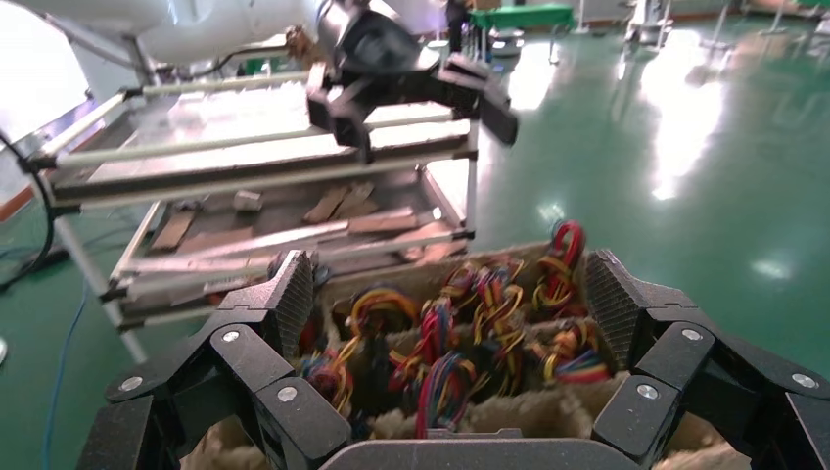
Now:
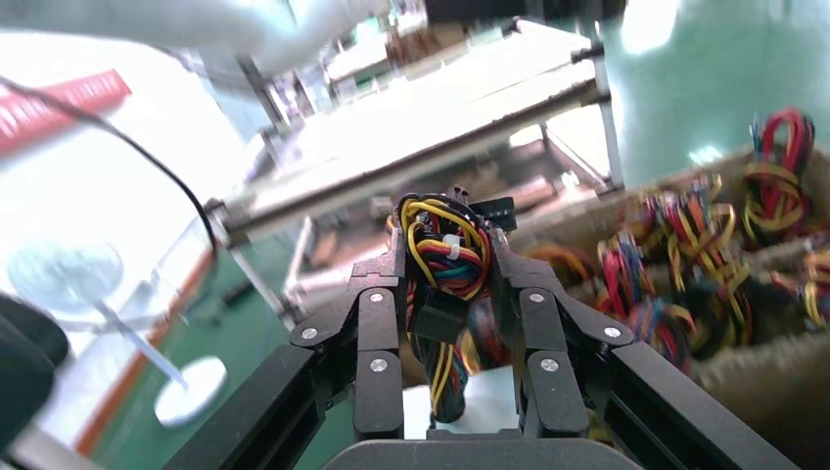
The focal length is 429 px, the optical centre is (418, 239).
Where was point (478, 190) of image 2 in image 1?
[348, 207]
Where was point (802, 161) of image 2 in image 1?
[575, 260]
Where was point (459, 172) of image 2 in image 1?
[334, 184]
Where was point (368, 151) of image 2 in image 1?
[244, 144]
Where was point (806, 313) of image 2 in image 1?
[544, 375]
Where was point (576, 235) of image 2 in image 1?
[414, 284]
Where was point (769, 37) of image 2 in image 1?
[606, 132]
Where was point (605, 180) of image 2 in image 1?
[461, 222]
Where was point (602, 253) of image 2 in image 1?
[425, 309]
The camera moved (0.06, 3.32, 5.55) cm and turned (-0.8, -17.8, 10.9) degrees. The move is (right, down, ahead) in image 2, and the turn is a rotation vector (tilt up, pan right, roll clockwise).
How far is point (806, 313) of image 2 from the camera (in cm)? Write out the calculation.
In image 1: (544, 375)
Lens distortion: small
With the camera's turn undone = (544, 375) rotated by (0.8, 17.8, -10.9) degrees = (736, 346)
Shift in x = 736 − 806 = -70 px
Pixels from centre = 736 − 418 = 318 px
Depth = (focal length × move right − pixels from centre × move ahead) / shift = (429 × 0.06 − 318 × 5.55) / (-70) = (25.74 − 1764.9) / (-70) = -1739.16 / (-70) = 24.8 cm
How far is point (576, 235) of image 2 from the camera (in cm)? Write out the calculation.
In image 1: (414, 284)
Lens distortion: small
With the camera's turn undone = (414, 284) rotated by (0.8, 17.8, -10.9) degrees = (559, 267)
Shift in y = 267 − 235 = 32 px
Pixels from centre = 267 − 239 = 28 px
Depth = (focal length × move down − pixels from centre × move ahead) / shift = (429 × 3.32 − 28 × 5.55) / 32 = (1424.28 − 155.4) / 32 = 1268.88 / 32 = 39.7 cm
